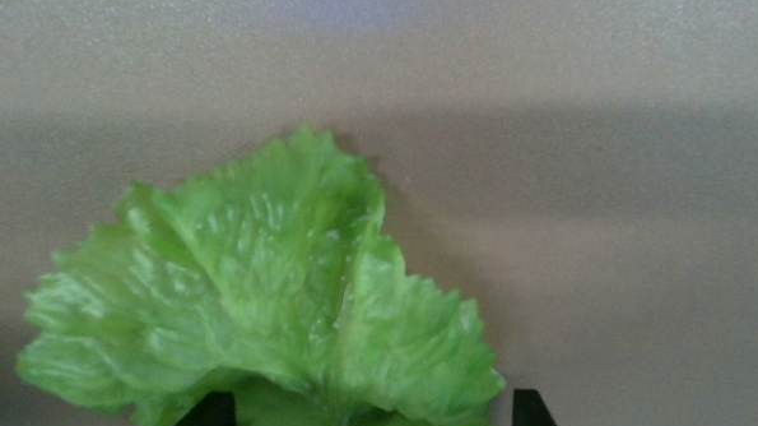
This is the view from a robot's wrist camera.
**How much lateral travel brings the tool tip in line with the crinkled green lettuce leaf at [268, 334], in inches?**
Left 1.0 inches.

